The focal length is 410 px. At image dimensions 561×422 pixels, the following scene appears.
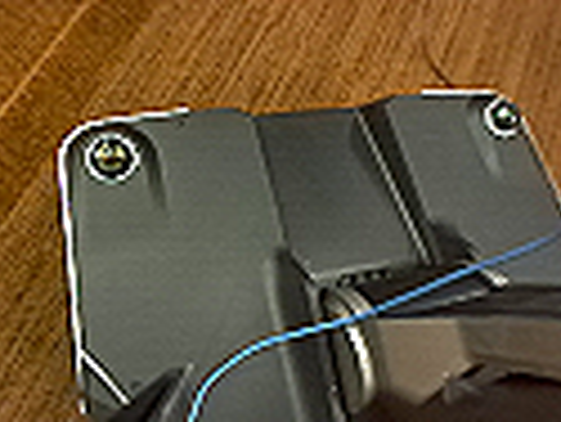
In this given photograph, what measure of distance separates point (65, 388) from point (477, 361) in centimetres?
60.4

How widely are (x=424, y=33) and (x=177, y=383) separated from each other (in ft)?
3.50

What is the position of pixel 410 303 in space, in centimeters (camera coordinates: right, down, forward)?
(10.8, 7.7, 35.1)

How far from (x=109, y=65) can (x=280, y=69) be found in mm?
339

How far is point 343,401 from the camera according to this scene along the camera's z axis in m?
0.38

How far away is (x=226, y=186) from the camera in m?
0.46

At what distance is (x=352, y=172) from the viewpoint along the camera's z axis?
55.8 centimetres

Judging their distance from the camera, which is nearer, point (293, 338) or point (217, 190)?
point (293, 338)

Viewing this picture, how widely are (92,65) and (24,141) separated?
7.36 inches

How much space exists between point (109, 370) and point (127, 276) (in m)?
0.09

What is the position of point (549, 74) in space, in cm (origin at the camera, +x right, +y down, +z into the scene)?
(68.8, -35.2, 109.6)

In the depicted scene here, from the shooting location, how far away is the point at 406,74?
0.95 m

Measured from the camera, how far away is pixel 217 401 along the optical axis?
0.37 meters

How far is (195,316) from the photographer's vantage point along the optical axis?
40.1 centimetres

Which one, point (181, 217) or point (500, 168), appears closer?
point (181, 217)

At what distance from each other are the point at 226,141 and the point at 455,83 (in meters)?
0.74

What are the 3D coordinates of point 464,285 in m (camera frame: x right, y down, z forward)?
(0.165, 0.067, 0.380)

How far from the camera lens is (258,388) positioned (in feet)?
1.26

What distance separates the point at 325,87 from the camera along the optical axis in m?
0.88

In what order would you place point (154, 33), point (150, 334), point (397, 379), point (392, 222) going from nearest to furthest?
point (397, 379)
point (150, 334)
point (392, 222)
point (154, 33)

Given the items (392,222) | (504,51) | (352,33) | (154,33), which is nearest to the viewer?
(392,222)

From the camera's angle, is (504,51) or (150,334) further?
(504,51)

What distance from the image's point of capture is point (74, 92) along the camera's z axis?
2.333 feet
